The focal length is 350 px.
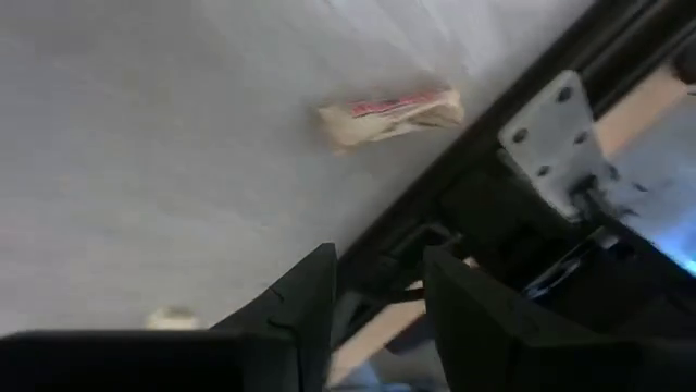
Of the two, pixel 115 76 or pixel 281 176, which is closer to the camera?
pixel 115 76

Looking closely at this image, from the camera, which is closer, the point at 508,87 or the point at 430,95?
the point at 430,95

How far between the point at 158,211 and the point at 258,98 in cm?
7.3

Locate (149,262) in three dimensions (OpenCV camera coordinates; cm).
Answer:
(-10.5, 3.5, 18.5)

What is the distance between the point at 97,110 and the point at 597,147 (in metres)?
0.289

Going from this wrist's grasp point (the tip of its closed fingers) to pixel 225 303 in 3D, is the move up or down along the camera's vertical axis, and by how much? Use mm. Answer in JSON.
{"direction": "down", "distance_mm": 52}

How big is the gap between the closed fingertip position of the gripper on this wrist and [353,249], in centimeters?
14.3

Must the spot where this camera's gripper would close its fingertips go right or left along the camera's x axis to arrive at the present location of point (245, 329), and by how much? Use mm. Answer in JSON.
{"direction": "left", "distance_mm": 27}

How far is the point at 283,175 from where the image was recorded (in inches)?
7.23

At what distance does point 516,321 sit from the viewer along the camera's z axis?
6.2 cm

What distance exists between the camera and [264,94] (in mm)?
151

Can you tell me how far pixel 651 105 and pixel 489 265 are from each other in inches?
8.64

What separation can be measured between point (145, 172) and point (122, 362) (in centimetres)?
13.6

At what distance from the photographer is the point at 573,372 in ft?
0.151

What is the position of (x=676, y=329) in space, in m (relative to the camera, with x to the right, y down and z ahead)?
(0.107, 0.043, 0.114)

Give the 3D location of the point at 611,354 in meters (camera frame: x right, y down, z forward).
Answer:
(0.030, 0.018, 0.040)

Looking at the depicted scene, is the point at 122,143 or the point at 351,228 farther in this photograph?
the point at 351,228

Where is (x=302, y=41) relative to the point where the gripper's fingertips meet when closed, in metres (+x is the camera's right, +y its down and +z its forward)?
(-0.029, -0.081, 0.034)

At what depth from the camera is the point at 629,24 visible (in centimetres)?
19.8

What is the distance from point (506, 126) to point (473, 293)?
15.3 centimetres

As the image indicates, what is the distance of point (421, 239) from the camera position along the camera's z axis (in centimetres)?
24.6

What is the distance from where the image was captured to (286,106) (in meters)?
0.159

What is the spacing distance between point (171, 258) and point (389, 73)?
0.149 meters

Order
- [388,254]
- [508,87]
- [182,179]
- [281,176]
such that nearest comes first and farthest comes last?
1. [182,179]
2. [281,176]
3. [508,87]
4. [388,254]

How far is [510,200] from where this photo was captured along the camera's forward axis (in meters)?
0.178

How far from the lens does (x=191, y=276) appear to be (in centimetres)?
20.4

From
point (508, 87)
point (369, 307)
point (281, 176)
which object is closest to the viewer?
point (281, 176)
